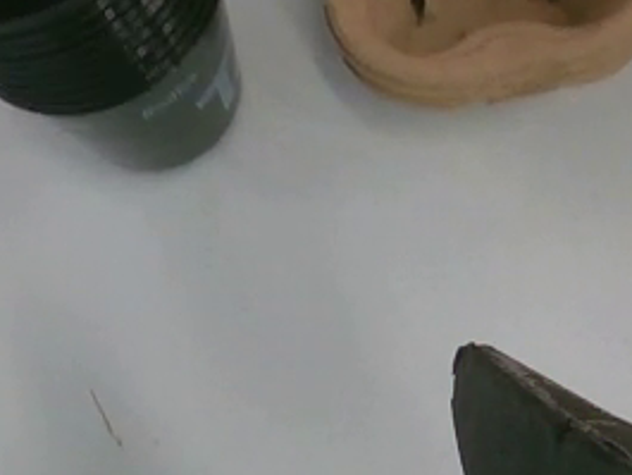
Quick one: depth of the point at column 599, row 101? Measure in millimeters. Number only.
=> 350
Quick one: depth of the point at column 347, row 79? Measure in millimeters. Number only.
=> 365
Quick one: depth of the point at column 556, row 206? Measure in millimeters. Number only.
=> 341
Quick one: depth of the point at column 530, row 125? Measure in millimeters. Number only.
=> 351
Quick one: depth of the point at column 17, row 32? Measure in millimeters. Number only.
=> 226
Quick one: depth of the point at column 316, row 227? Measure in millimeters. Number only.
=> 350
